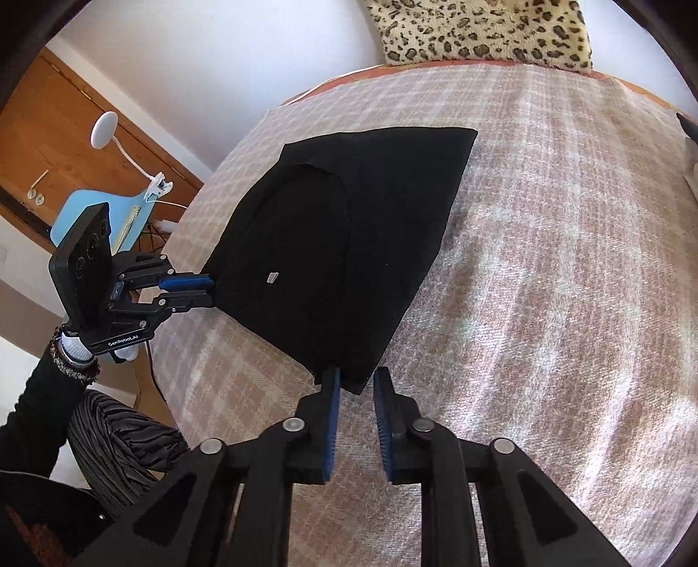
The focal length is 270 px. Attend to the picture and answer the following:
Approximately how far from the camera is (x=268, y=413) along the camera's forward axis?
163mm

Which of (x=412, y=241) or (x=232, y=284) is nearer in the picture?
(x=412, y=241)

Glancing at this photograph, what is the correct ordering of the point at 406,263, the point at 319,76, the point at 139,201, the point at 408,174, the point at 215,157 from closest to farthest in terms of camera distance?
the point at 406,263 → the point at 408,174 → the point at 319,76 → the point at 139,201 → the point at 215,157

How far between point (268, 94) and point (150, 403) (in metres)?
1.395

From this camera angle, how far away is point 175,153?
4.103ft

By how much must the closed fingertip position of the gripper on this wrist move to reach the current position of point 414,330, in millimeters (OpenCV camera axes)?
(33, -22, 13)

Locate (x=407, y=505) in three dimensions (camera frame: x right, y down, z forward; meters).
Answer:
(0.027, 0.099, 0.102)

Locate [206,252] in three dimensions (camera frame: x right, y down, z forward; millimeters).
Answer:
(-191, -66, 312)

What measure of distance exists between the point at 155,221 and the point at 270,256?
0.908 metres

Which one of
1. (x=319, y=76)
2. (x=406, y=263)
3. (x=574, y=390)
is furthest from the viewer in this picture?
(x=319, y=76)

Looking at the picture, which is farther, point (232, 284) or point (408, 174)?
point (232, 284)

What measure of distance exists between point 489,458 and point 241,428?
16.7cm

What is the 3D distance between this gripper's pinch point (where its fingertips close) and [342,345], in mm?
20

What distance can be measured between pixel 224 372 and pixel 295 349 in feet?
0.278

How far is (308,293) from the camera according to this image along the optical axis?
0.554 ft

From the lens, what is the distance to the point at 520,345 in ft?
0.363

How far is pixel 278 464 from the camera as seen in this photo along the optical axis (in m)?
0.061

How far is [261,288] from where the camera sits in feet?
0.644

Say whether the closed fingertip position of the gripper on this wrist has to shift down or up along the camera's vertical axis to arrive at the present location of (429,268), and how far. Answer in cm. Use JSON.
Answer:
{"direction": "up", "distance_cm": 5.6}

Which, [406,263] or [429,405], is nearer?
[429,405]

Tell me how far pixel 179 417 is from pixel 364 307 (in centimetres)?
22.3

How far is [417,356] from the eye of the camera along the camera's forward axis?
13.5 centimetres

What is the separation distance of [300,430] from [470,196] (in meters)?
0.168

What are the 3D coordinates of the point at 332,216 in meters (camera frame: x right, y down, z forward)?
(-0.014, -0.060, 0.180)

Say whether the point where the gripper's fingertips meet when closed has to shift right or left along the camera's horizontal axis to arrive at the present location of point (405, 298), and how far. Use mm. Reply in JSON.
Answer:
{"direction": "right", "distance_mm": 27}

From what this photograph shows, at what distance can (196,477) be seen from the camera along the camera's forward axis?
0.051 metres

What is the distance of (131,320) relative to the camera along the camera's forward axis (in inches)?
7.08
